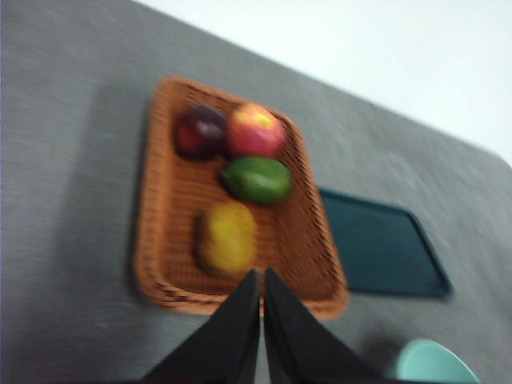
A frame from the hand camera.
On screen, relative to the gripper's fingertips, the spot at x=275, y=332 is lower.
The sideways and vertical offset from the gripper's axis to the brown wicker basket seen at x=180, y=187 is 9.0 cm to the left and 6.3 cm down.
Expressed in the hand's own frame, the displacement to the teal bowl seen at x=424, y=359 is 17.0 cm to the right, 22.9 cm down and 19.4 cm forward.
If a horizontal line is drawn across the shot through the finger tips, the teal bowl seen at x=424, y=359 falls below it.
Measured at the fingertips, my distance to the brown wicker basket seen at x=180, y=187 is 29.0 cm.
